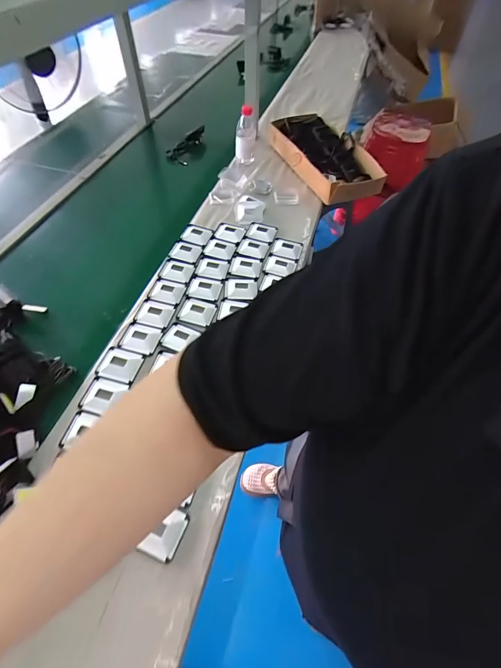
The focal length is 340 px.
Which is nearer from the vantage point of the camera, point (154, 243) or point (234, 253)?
point (234, 253)

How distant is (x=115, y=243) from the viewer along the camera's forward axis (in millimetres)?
1291

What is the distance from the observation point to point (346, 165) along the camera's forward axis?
1177 millimetres

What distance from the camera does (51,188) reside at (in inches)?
47.31

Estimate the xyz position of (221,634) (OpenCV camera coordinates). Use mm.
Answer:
(-84, 880, 1084)

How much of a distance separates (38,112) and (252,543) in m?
2.012

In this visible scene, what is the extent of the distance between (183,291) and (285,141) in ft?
2.338

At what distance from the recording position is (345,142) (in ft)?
3.847

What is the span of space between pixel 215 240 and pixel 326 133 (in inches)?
25.51

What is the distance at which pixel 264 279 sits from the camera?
2.785 feet

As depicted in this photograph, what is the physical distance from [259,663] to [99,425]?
1225 mm

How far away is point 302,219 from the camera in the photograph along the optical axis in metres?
1.030

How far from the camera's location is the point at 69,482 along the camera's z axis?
23.1 cm

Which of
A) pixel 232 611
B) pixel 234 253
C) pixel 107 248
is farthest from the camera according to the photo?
pixel 107 248

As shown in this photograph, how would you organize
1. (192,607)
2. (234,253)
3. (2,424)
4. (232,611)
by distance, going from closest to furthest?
(192,607) → (2,424) → (234,253) → (232,611)

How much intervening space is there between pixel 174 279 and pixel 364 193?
0.664m

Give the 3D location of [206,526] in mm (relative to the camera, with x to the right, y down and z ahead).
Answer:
(-67, 292, 549)

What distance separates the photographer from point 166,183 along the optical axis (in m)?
1.221

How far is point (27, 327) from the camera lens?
2.657 feet

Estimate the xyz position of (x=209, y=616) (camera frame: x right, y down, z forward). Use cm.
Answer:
(-12.4, 84.1, 109.6)

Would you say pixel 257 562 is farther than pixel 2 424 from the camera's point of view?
Yes

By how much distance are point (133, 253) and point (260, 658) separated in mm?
1386

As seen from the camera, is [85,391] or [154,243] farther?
[154,243]
